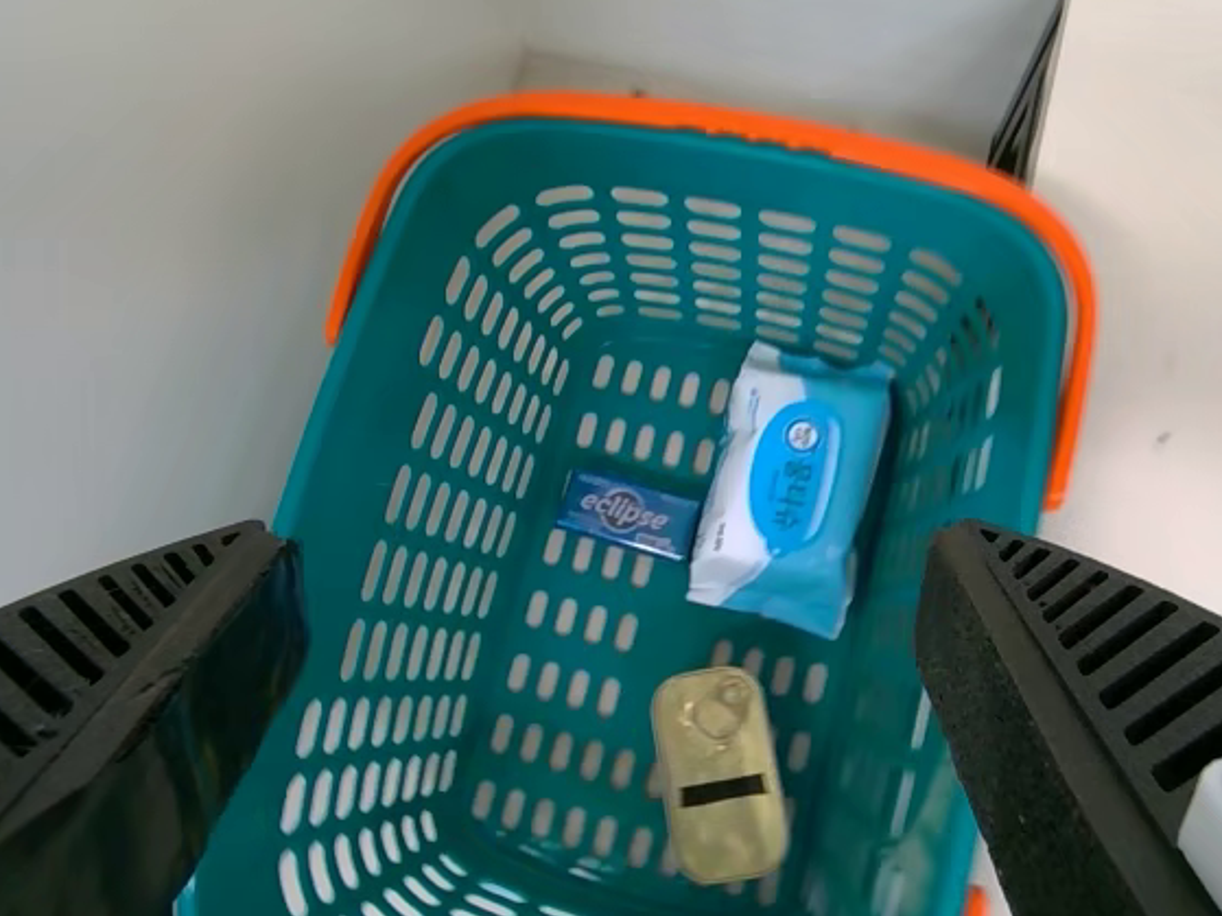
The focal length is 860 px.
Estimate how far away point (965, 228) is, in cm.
33.5
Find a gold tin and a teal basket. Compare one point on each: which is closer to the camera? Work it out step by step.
Gold tin: at (715, 836), depth ≈ 41.3 cm
Teal basket: at (737, 125), depth ≈ 33.7 cm
Comparison: 33.7 < 41.3
Closer to the camera: teal basket
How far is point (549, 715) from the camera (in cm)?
48.2
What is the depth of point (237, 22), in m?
0.34
